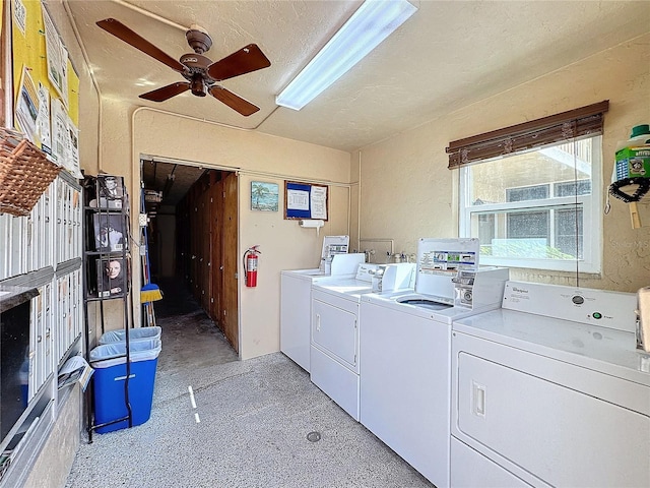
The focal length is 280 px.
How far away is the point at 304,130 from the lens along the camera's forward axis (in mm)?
3121

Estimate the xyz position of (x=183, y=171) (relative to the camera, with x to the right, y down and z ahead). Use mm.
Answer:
(-2209, -1132, 4402)

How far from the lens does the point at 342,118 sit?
2768mm

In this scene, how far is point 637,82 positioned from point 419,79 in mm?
1217

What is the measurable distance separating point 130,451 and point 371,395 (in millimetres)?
1625

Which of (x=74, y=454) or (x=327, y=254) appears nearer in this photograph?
(x=74, y=454)

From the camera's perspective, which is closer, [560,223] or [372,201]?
[560,223]

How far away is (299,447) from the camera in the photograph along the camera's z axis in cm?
189

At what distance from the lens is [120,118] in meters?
2.53

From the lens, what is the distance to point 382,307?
1927mm

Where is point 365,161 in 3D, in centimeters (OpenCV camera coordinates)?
(51, -106, 361)

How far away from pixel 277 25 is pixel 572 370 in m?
2.18

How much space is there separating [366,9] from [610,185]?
1.64m

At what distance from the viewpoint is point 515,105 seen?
214 cm

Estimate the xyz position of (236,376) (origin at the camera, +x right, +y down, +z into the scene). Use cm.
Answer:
(-89, 132, 282)

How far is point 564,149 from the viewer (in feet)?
6.45

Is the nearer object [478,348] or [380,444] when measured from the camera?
[478,348]

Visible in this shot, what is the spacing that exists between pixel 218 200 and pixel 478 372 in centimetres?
363

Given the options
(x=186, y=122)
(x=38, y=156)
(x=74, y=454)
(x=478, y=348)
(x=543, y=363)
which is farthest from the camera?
(x=186, y=122)

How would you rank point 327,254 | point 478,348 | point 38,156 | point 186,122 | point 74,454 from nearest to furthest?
point 38,156, point 478,348, point 74,454, point 186,122, point 327,254

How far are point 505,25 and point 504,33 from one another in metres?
0.06

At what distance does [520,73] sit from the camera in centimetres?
198

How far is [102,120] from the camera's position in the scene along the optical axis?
2.44 meters
